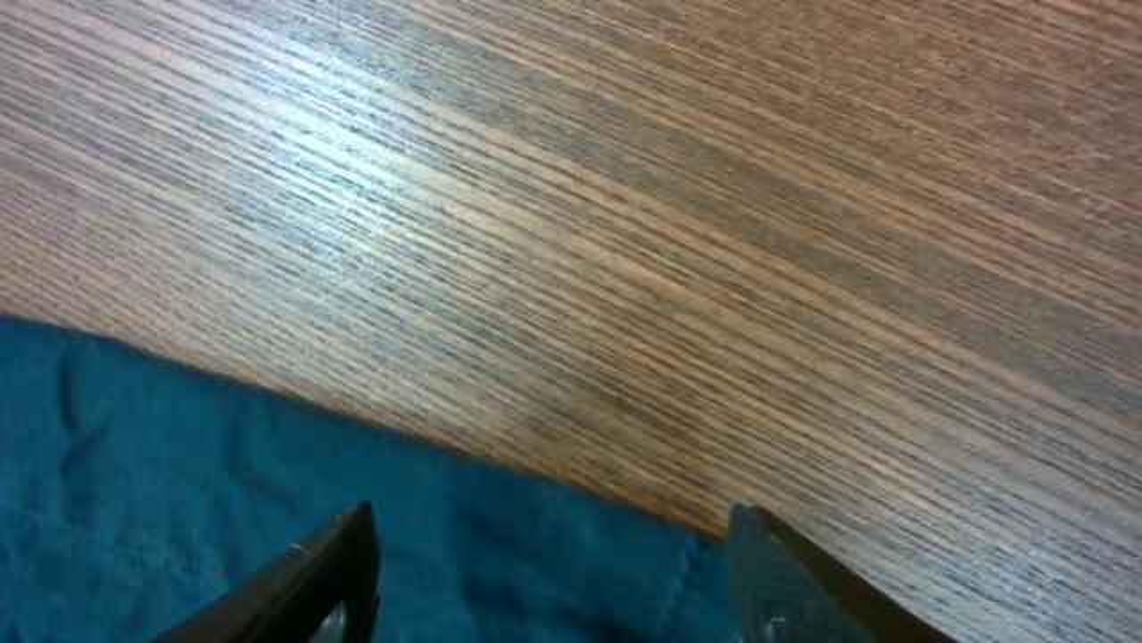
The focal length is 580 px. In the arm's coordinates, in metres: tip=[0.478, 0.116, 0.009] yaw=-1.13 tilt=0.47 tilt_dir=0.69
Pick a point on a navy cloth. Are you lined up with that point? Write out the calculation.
Navy cloth: pixel (175, 470)
Going straight down, the gripper lands at: (576, 501)
Error right in the image ~ -0.089 m
Error up in the image ~ 0.001 m
Image right, in the arm's axes = (cos(yaw), sin(yaw)) = (cos(-1.13), sin(-1.13)) = (0.427, -0.904)
Image up, in the arm's axes = (-sin(yaw), cos(yaw)) = (0.904, 0.427)
Move = error right * image right + error up * image up = -0.089 * (0.427, -0.904) + 0.001 * (0.904, 0.427) = (-0.037, 0.081) m
Target = tip + move = (0.478, 0.116) + (-0.037, 0.081) = (0.441, 0.197) m
Length of the move = sqrt((-0.037)**2 + 0.081**2) = 0.089 m
Lined up (within 0.02 m)? 0.089 >= 0.02, so no
